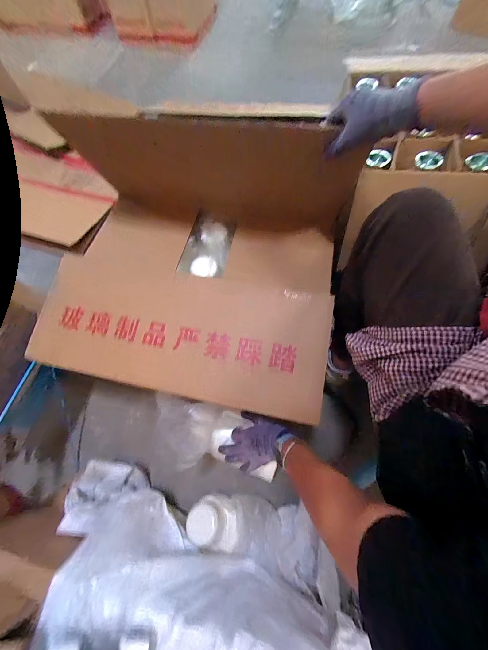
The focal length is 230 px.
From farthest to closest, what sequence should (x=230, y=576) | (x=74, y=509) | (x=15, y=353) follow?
(x=15, y=353), (x=74, y=509), (x=230, y=576)

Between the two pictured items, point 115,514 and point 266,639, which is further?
point 115,514

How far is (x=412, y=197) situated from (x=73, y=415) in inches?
37.96

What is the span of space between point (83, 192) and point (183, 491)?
123.3 cm

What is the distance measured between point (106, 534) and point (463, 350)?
0.702 metres

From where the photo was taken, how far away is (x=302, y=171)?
503 millimetres

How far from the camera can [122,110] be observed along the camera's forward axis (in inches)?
42.30

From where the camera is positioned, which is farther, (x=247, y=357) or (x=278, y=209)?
(x=278, y=209)

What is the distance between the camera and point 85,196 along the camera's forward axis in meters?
1.015

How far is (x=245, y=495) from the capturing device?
583mm

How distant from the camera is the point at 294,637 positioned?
1.227 ft

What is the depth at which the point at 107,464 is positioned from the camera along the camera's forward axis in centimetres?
59.0

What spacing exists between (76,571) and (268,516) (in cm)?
39.4

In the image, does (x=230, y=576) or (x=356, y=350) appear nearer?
(x=356, y=350)

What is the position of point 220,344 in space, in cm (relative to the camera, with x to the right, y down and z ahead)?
(-5.0, 4.2, 49.1)

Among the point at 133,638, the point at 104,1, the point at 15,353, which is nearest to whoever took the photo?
the point at 133,638

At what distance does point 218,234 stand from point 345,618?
2.678 ft

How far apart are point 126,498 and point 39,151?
1463 mm

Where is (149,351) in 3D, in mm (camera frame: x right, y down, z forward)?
(-204, 57, 491)

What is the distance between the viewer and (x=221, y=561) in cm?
48.4

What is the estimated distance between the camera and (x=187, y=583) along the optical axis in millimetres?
431

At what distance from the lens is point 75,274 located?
0.544 metres

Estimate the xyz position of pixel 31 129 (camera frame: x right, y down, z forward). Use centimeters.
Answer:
(-93.1, -85.5, 99.5)
